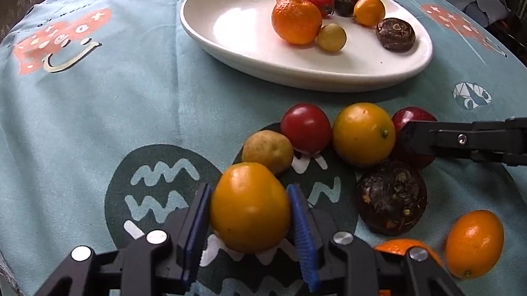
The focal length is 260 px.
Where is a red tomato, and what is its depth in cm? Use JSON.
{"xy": [306, 125], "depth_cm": 14.2}
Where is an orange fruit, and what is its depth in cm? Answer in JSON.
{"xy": [296, 17], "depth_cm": 20.3}
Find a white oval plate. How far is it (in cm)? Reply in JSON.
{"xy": [226, 15], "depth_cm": 26.3}
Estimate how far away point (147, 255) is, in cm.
6.8
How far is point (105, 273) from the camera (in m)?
0.063
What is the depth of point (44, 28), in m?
0.282
